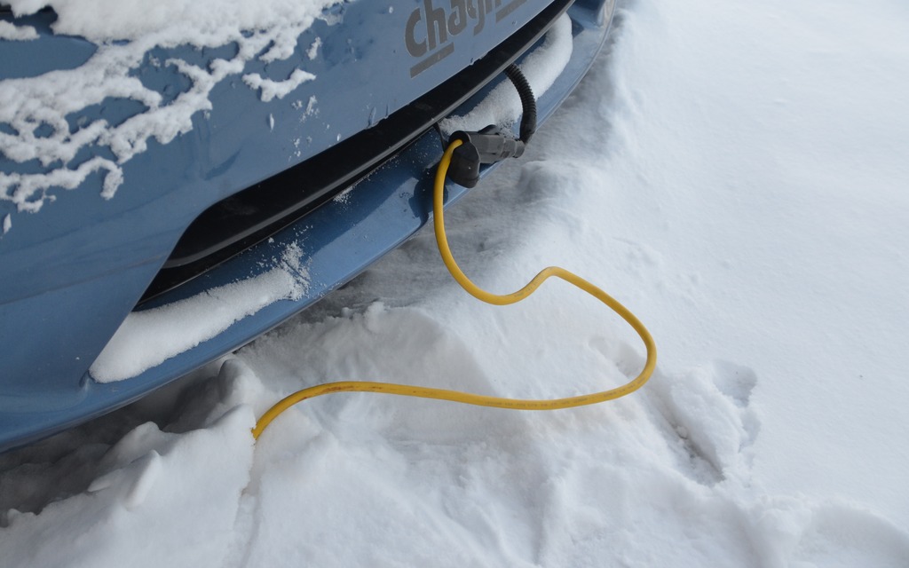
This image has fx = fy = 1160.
**Question:** How far back from the lens is the spot at 869,280? [cm] Reply in plain English.
**Answer:** Estimated at 138 cm.

**Question:** How far back from the lens is the black power cord at pixel 494,138? [cm] Reply in plain English.
**Answer:** Estimated at 116 cm.

**Question:** How far back from the lens is the yellow cable loop at pixel 485,298? [cm] Reply in plain English.
**Answer:** Estimated at 118 cm.

